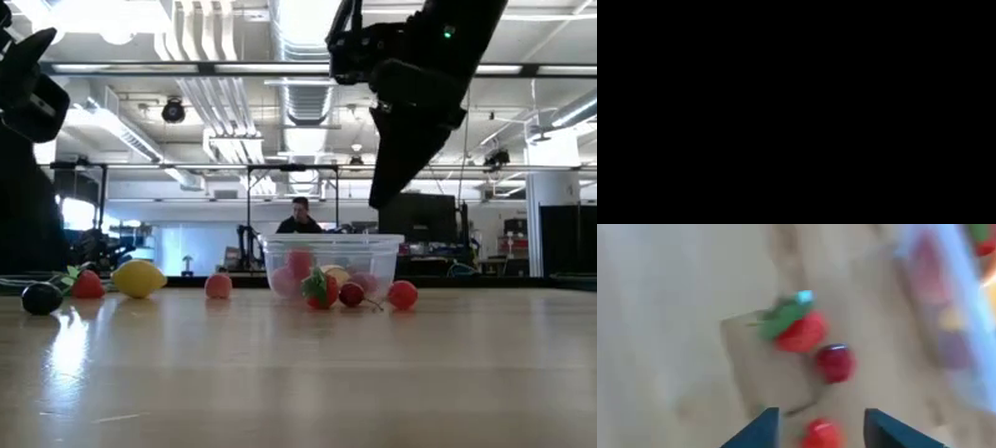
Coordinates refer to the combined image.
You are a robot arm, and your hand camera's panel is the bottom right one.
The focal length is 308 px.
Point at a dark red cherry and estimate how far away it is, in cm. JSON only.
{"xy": [835, 363], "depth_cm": 18.7}
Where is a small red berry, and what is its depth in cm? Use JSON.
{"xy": [821, 439], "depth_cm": 18.8}
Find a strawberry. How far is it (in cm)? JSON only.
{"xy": [800, 330], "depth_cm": 17.4}
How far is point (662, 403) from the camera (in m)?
0.18
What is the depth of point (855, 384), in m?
0.20
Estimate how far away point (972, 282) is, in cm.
16.2
